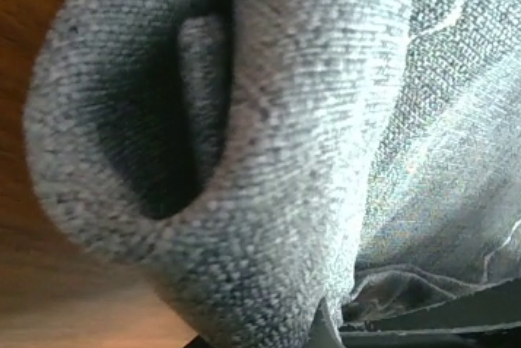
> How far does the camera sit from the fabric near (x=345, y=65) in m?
The fabric near (x=345, y=65) sits 0.081 m from the camera.
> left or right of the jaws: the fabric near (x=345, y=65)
Horizontally, the fabric near (x=345, y=65) is offset from the gripper to the right.
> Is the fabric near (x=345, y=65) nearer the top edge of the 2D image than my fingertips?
Yes.
